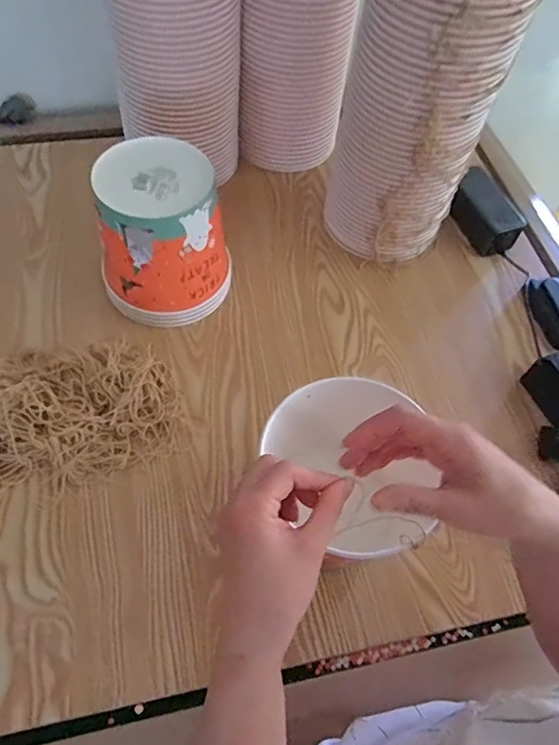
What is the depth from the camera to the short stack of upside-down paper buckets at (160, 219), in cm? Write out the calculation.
Opposite edges: (158, 135), (158, 327)
Actual span parallel to the image plane ≈ 22.7 cm
Span in the image = 327 - 135 = 192 px
Focal length ≈ 510 px
Depth = focal length × actual span / span in the image = 510 × 22.7 / 192 = 60.3 cm
